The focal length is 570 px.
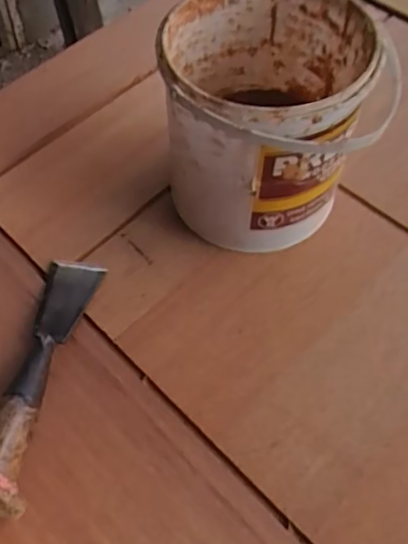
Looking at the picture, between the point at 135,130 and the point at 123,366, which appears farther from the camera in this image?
the point at 135,130

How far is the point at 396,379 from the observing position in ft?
1.692

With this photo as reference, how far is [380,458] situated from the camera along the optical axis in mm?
481

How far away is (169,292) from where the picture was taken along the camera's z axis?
555mm

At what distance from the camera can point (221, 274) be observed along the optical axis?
0.566 m

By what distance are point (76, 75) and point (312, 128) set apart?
0.392m

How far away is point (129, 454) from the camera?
0.475 m

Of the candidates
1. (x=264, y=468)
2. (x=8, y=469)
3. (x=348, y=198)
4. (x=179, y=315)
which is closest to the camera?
(x=8, y=469)

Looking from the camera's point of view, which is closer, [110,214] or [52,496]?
[52,496]

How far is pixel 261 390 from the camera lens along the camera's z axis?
0.509 m

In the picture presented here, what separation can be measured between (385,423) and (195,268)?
0.726 feet

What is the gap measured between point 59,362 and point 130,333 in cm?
7.1

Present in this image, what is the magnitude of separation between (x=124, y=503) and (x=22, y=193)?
1.138 feet

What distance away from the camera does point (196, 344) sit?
53.3 centimetres

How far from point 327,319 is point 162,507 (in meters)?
0.225

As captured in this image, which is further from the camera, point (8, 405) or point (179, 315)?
point (179, 315)

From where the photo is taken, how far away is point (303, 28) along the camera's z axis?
0.538 metres

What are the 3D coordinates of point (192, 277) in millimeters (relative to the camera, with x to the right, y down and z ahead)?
(-12, 6, 564)

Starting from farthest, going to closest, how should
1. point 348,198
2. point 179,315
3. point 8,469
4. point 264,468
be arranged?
point 348,198 > point 179,315 > point 264,468 > point 8,469

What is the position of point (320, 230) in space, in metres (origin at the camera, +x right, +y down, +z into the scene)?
(0.119, -0.043, 0.590)

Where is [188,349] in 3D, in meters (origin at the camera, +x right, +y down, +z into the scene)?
(-0.015, 0.072, 0.531)

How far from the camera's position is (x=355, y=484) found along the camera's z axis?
1.546 ft

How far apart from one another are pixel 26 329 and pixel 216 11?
1.134 ft
